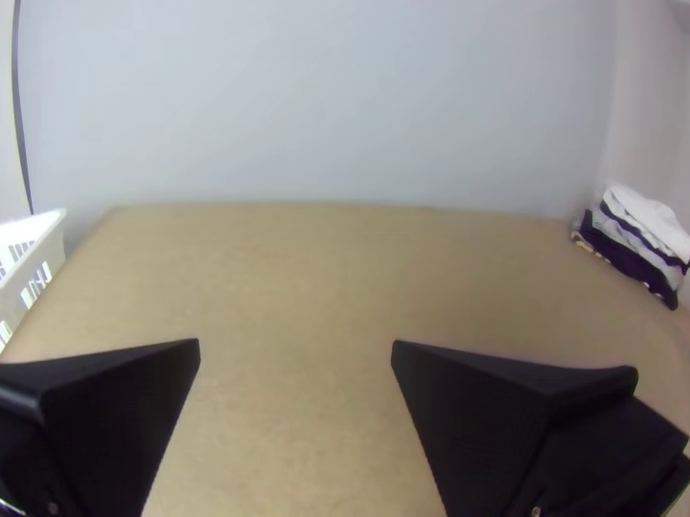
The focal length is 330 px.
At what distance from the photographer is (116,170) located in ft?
2.089

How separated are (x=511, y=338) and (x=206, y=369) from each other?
30.8 cm

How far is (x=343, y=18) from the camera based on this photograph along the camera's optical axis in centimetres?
57.0

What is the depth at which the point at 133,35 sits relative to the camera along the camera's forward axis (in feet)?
1.610

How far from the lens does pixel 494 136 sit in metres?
0.775

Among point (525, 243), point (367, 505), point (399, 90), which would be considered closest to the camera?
point (367, 505)

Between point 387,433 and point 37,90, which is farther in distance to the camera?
point 37,90

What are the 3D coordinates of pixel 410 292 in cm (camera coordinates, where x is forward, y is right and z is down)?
(37.8, 7.7, 3.9)

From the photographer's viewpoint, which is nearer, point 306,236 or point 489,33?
point 306,236

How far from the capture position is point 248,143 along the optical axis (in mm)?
678

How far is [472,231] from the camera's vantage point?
578mm

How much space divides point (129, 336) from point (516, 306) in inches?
17.15

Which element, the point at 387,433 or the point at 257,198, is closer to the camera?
the point at 387,433

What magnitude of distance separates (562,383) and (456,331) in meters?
0.289

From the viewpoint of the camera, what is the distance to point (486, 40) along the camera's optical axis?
636 millimetres

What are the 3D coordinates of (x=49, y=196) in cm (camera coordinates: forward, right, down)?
(61.3, -78.4, -17.7)

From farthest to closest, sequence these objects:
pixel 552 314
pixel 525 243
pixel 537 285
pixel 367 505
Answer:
pixel 525 243 > pixel 537 285 > pixel 552 314 > pixel 367 505

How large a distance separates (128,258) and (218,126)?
40.8cm

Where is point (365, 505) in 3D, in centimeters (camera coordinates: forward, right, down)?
(16.5, 1.9, 15.3)

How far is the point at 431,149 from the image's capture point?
0.764m

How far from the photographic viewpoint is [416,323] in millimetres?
332

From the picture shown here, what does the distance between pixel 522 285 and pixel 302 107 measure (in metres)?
0.552

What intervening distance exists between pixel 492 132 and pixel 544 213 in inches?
14.62
